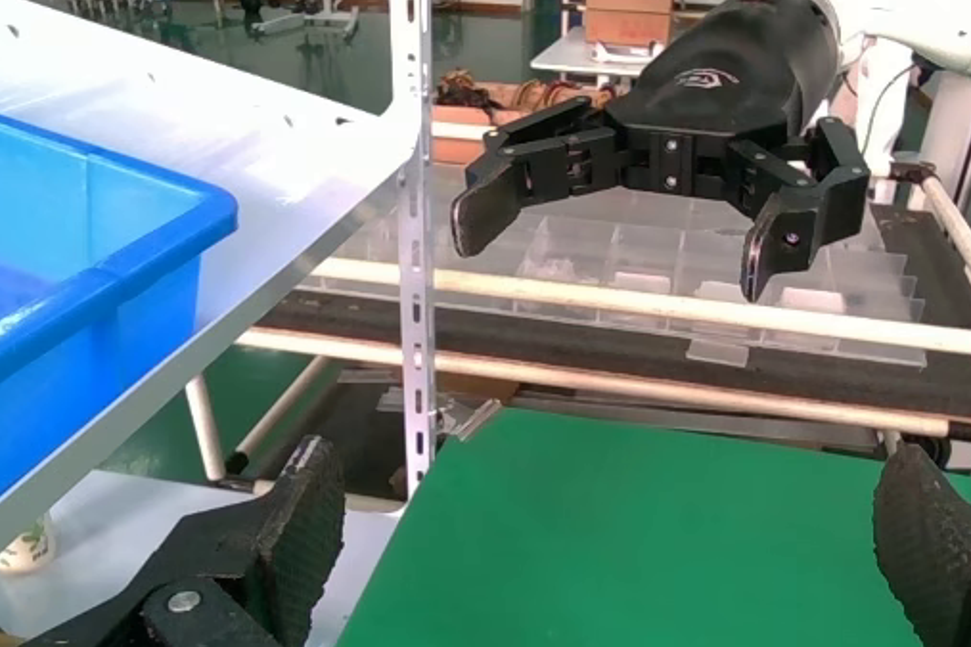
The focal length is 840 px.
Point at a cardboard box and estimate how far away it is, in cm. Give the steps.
Location: (625, 0)
Endpoints: (585, 10), (673, 10)
Size in the image = 673 - 585 = 88 px
Physical size ≈ 33.2 cm
Distance = focal length · physical size / size in the image = 840 · 33.2 / 88 = 316.9 cm
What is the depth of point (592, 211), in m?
1.286
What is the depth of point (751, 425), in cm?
103.6
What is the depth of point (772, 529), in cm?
76.8
